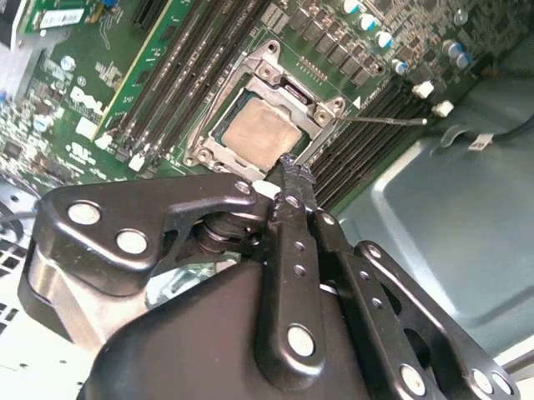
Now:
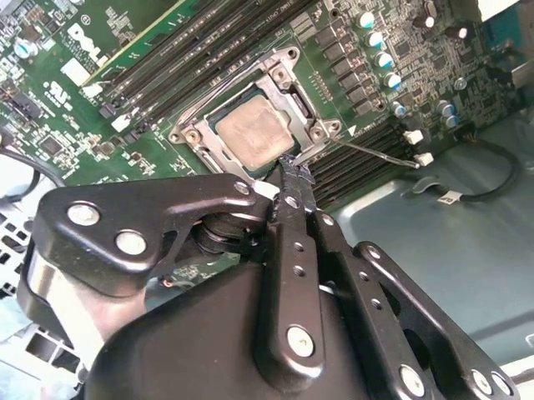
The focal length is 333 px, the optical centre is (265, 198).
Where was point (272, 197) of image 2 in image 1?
[273, 197]
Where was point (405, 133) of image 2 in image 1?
[414, 89]
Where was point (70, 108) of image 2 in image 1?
[94, 162]
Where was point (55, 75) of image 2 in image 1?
[73, 137]
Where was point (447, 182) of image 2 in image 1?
[477, 126]
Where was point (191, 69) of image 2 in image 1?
[183, 94]
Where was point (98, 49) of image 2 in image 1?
[99, 103]
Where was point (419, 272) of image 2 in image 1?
[463, 230]
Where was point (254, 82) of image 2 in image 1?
[245, 87]
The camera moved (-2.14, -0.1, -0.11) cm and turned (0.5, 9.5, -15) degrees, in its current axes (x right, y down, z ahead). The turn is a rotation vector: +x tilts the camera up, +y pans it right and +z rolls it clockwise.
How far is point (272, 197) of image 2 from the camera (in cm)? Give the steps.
In image 1: (273, 197)
Lens distortion: small
With the camera's turn undone = (273, 197) rotated by (-0.5, -9.5, 15) degrees = (218, 195)
Disparity in x = 218 - 272 = -54 px
Pixels from centre = 218 - 265 = -47 px
Depth = (focal length * move right - pixels from centre * move ahead) / disparity = (333 * (-2.14) - (-47) * (-0.11)) / (-54) = (-712.62 - 5.17) / (-54) = -717.79 / (-54) = 13.3 cm
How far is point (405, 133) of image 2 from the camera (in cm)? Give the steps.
In image 1: (414, 89)
Lens distortion: small
With the camera's turn undone = (414, 89) rotated by (-0.5, -9.5, 15) degrees = (373, 131)
Disparity in x = 373 - 405 = -32 px
Pixels from centre = 373 - 265 = 108 px
Depth = (focal length * move right - pixels from centre * move ahead) / disparity = (333 * (-2.14) - 108 * (-0.11)) / (-32) = (-712.62 - (-11.88)) / (-32) = -700.74 / (-32) = 21.9 cm
